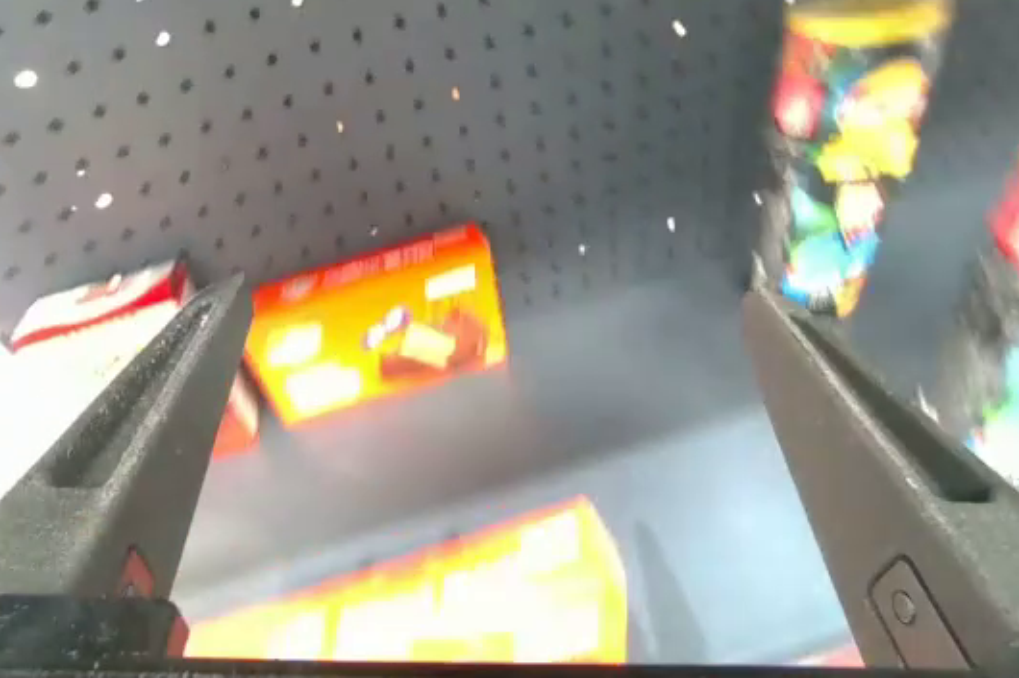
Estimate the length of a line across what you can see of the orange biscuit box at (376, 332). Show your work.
Actual span ≈ 10.0 cm
Edge pixels: (355, 259), (394, 392)
Span in the image = √((394 - 355)² + (392 - 259)²) = 139 px
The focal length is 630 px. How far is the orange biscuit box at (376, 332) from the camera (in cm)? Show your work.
Distance = focal length × actual span / span in the image = 630 × 10.0 / 139 = 45.3 cm
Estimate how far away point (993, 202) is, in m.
0.55
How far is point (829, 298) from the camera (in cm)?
43.0
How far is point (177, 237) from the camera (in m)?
0.37
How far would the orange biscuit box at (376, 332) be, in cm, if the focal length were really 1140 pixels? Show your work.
Distance = focal length × actual span / span in the image = 1140 × 10.0 / 139 = 82.0 cm
